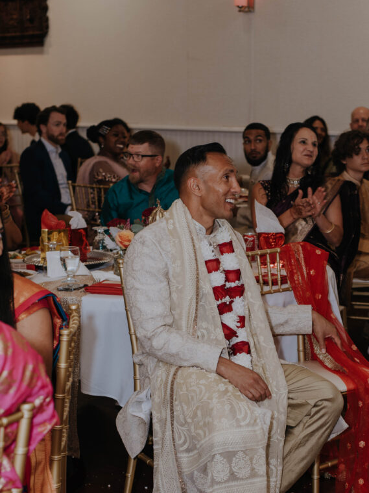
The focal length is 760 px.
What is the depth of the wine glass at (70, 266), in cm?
319.9
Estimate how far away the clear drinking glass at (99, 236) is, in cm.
362.9
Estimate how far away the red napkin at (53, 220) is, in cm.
344.1
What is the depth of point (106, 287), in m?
2.980
